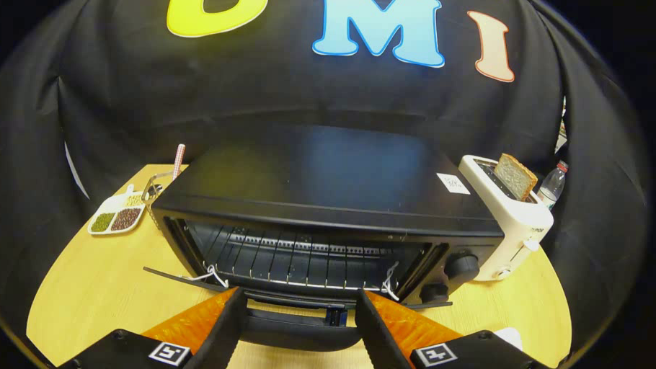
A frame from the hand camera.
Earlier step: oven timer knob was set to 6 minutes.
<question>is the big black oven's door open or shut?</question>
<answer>open</answer>
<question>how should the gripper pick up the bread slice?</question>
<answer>light pinch on the faces, lift straight out</answer>
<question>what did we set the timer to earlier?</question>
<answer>6 minutes</answer>
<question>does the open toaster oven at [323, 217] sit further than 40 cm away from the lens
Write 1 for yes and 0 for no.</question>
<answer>0</answer>
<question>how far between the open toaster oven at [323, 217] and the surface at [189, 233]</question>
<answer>13.5 cm</answer>
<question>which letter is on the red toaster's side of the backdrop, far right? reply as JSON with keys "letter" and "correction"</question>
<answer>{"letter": "I", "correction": "the toaster is white, not red"}</answer>
